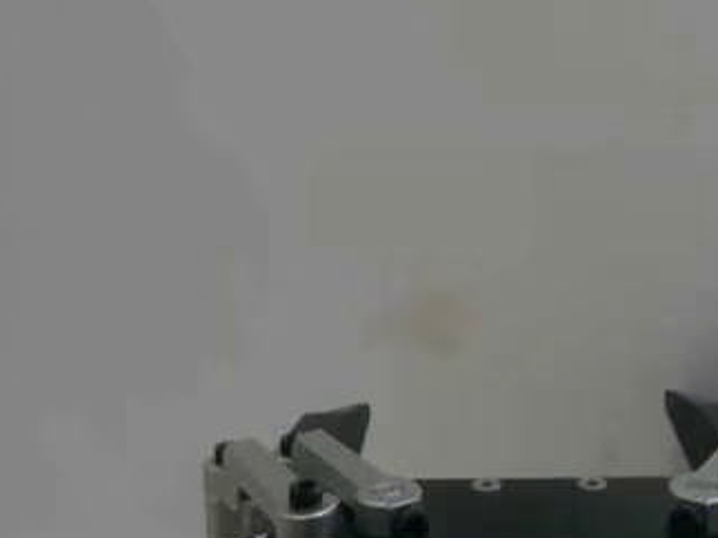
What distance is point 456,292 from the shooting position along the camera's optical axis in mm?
727

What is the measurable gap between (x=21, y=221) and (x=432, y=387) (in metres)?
0.40

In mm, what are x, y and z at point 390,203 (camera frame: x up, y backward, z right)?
(65, -726, 33)

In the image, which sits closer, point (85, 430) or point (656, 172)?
point (85, 430)

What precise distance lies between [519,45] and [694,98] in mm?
219

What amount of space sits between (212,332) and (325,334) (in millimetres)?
101

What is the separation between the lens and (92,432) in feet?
2.23

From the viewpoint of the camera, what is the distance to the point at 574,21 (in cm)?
76.8

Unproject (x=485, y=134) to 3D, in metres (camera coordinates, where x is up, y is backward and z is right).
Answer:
(0.139, -0.745, 0.132)

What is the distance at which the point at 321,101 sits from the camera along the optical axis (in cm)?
72.4

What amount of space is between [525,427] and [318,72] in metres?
0.41

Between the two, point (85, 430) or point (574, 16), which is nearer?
point (85, 430)

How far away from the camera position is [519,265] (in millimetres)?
739

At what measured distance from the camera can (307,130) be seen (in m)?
0.72

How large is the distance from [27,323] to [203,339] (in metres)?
0.15

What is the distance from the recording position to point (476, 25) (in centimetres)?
75.2

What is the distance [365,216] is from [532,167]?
0.603 feet

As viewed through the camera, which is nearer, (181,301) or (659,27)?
(181,301)

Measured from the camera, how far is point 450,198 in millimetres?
734

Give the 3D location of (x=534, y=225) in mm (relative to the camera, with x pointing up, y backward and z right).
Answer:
(45, -745, 183)

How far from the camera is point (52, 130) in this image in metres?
0.71
